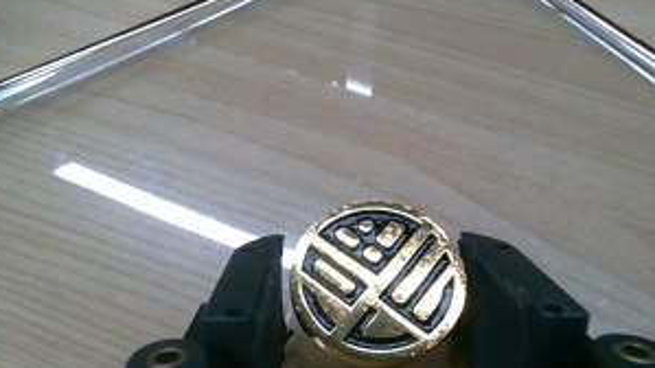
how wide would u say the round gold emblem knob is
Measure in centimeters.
3.2 cm
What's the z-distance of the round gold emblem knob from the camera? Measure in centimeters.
8.6 cm
